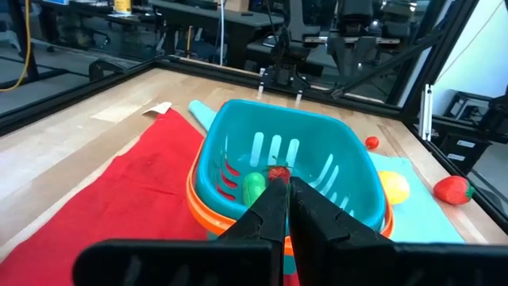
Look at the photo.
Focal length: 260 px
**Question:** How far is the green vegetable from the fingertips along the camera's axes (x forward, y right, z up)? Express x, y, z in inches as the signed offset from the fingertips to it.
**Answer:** (7.4, -0.5, -0.9)

